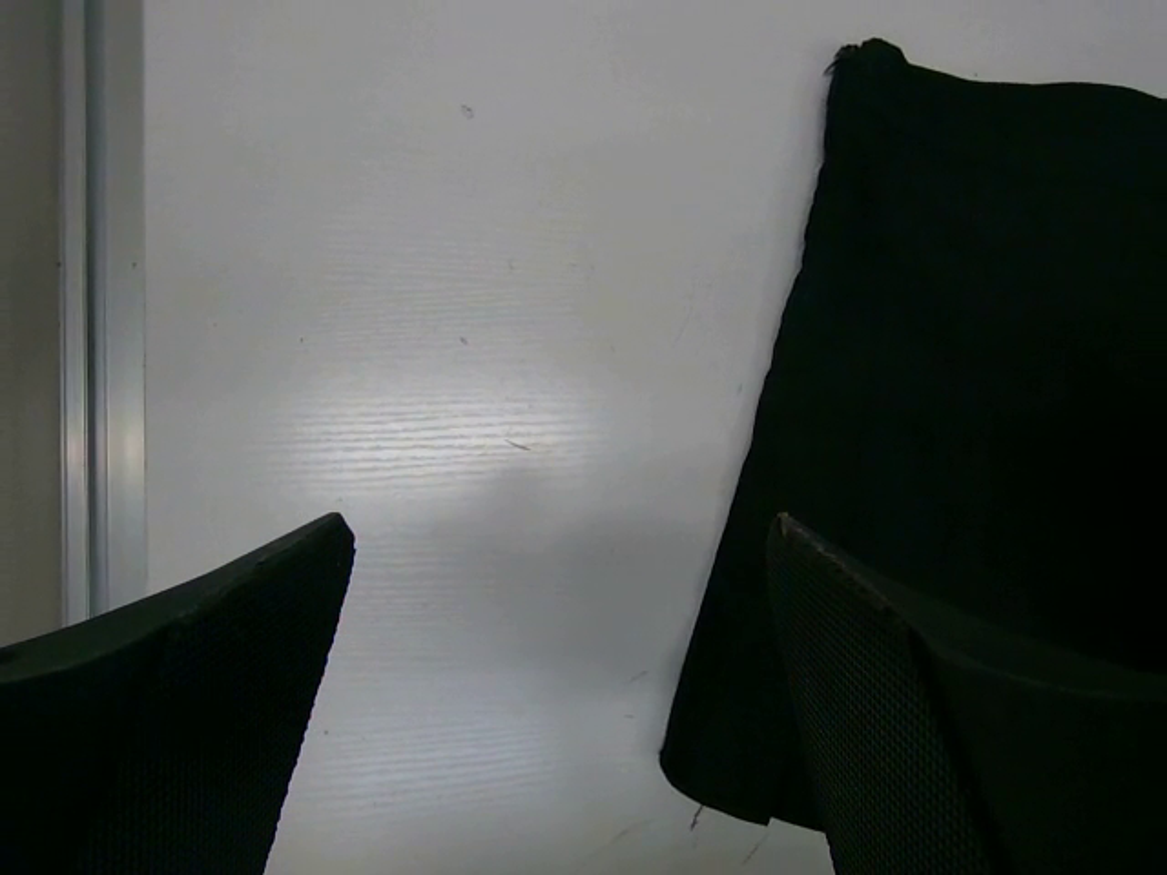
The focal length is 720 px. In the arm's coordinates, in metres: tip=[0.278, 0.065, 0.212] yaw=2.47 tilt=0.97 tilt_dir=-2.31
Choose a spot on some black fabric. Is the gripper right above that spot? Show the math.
Black fabric: pixel (967, 383)
Where the gripper would land: (532, 511)
Offset right in the image ≈ 0.223 m
Offset up in the image ≈ 0.068 m
Image right, in the arm's axes = (cos(yaw), sin(yaw)) = (cos(2.47), sin(2.47)) = (-0.783, 0.622)
Image up, in the arm's axes = (-sin(yaw), cos(yaw)) = (-0.622, -0.783)
Move = offset right × image right + offset up × image up = 0.223 × (-0.783, 0.622) + 0.068 × (-0.622, -0.783) = (-0.217, 0.085) m
Target = tip + move = (0.278, 0.065) + (-0.217, 0.085) = (0.061, 0.150) m
Length of the move = √((-0.217)² + 0.085²) = 0.233 m
Lined up (within 0.02 m)? 0.233 ≥ 0.02, so no
